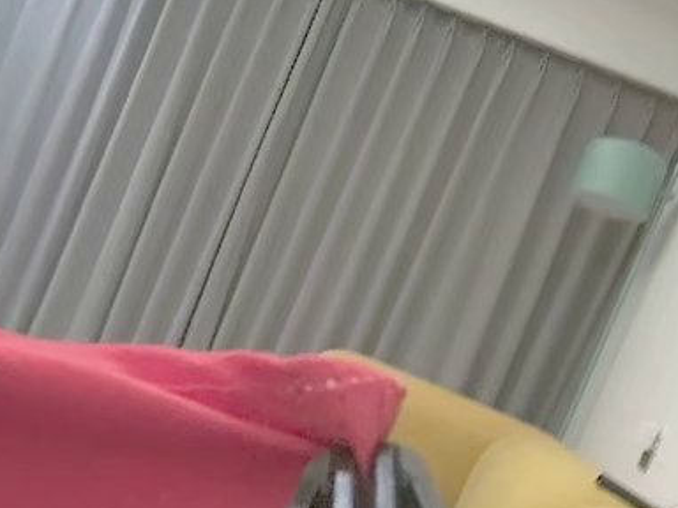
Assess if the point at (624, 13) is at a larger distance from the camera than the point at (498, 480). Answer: Yes
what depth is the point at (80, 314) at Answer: 3.61 m
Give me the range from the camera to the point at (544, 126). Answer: 3.49 m
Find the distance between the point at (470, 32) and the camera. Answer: 3.58 m
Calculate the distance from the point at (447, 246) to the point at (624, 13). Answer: 1.09 m
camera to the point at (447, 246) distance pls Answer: 3.47 m
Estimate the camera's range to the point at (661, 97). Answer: 3.46 m
